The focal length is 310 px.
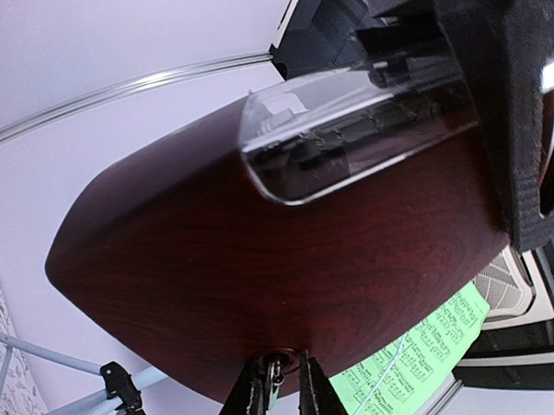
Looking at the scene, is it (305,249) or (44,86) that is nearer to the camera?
(305,249)

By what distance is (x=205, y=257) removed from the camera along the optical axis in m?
0.069

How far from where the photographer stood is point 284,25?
2.393 meters

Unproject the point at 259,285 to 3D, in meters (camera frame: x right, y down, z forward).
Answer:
(-0.004, 0.019, 0.074)

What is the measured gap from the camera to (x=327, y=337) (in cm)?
8.9

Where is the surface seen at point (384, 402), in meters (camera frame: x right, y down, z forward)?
(0.121, 0.219, 0.292)

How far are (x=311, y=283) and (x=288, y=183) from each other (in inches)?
1.07

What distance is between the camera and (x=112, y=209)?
6.8 cm

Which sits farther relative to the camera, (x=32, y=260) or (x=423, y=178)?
(x=32, y=260)

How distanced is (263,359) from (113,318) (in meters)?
0.046

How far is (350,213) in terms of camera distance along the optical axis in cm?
6.7

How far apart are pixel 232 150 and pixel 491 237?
81 mm

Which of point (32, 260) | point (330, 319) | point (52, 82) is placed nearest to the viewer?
point (330, 319)

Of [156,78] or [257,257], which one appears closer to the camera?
[257,257]

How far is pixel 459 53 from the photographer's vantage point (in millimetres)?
53

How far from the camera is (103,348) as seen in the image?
1.762ft

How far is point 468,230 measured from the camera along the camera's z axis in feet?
0.254

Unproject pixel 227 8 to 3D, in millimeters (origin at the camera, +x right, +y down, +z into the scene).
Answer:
(-127, -511, 690)

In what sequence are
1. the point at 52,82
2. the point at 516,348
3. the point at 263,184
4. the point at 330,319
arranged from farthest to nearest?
the point at 516,348 → the point at 52,82 → the point at 330,319 → the point at 263,184

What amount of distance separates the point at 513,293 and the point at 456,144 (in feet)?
7.267

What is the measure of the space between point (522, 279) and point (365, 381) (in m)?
1.894

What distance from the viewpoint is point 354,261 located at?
75 millimetres

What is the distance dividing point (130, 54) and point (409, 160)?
2.674ft
